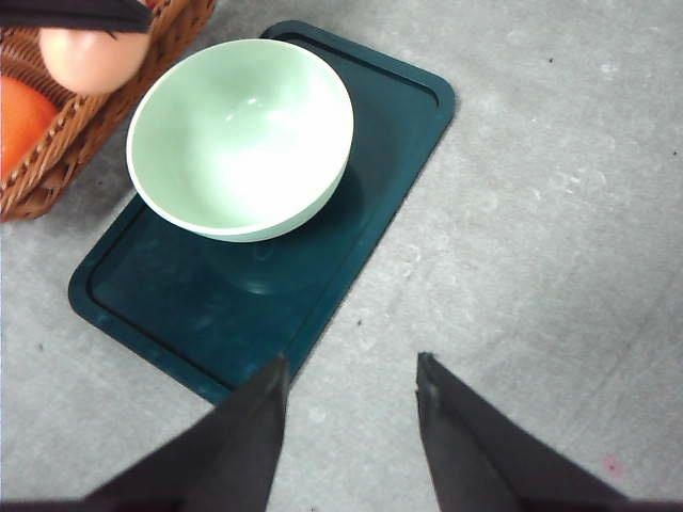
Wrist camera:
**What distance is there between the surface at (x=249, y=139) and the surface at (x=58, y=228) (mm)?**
Estimated: 149 millimetres.

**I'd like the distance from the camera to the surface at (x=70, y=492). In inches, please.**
11.0 inches, roughly.

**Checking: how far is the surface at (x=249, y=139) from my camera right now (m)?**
0.338 metres or so.

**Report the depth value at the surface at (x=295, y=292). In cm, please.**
The surface at (x=295, y=292) sits about 30.8 centimetres away.

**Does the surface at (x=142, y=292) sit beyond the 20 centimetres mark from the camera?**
yes

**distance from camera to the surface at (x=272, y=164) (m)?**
Its depth is about 0.335 metres.

